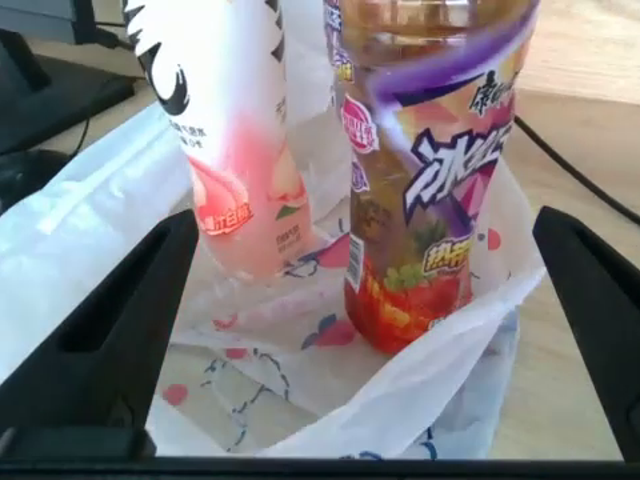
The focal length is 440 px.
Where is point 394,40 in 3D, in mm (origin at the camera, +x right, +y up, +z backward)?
(22, 58, -127)

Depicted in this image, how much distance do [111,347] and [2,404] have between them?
0.02m

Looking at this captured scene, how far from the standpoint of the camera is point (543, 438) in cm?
19.8

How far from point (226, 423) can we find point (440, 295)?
11.8cm

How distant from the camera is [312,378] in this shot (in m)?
0.22

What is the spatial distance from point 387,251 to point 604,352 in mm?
101

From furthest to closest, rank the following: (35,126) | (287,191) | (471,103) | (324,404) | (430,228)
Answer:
(35,126) → (287,191) → (324,404) → (430,228) → (471,103)

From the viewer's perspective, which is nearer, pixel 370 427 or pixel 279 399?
pixel 370 427

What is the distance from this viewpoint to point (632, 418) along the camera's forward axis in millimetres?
80

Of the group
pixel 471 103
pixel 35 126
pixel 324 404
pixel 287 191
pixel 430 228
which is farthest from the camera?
pixel 35 126

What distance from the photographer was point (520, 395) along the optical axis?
21.4 cm

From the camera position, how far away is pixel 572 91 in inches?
16.19

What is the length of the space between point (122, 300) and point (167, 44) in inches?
5.35

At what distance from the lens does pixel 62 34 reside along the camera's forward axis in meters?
0.32

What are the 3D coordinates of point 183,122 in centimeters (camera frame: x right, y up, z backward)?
(-6.5, 5.6, -21.1)

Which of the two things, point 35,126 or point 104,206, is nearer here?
point 104,206

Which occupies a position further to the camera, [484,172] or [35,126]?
[35,126]

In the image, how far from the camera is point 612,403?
0.09 meters

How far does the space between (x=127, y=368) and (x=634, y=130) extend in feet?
1.45

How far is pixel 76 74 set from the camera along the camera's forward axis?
52.5 centimetres

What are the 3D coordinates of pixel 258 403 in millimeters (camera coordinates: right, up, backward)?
(-30, -80, -216)

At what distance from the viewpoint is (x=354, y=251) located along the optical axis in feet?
0.67

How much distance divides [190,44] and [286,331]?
151 millimetres
